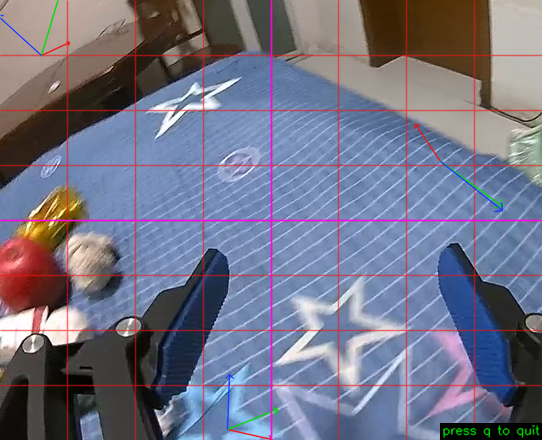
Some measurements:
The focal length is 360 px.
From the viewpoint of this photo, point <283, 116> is 15.7 in away.
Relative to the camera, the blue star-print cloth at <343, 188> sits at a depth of 11.3 in.
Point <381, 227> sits 9.7 in from the camera.
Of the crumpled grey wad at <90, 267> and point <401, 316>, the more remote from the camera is the crumpled grey wad at <90, 267>.
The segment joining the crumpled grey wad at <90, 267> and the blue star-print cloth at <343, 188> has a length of 8.9 in.
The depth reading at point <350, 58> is 89.7 in.
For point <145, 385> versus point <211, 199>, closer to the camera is point <145, 385>.
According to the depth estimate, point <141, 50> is 42.2 in from the camera.
